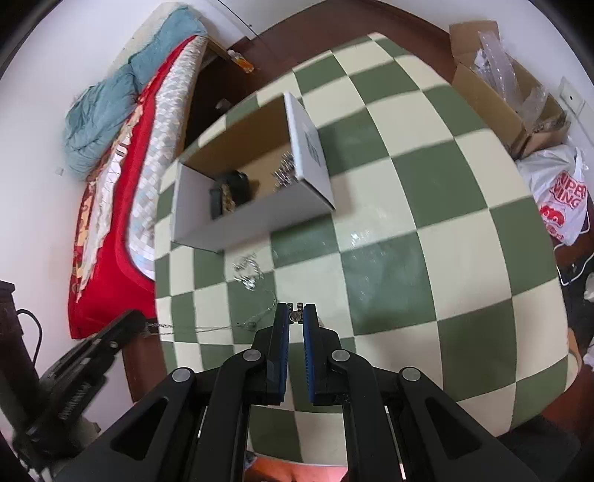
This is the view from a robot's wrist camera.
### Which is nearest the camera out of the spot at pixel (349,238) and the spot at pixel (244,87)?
spot at pixel (349,238)

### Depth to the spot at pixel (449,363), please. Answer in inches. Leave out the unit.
5.5

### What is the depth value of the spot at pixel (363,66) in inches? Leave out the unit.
8.9

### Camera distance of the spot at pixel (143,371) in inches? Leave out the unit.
45.7

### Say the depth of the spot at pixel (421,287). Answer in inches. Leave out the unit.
6.5

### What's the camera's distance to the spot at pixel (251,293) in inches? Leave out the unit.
9.8

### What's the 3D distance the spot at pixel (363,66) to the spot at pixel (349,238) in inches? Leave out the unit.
9.8

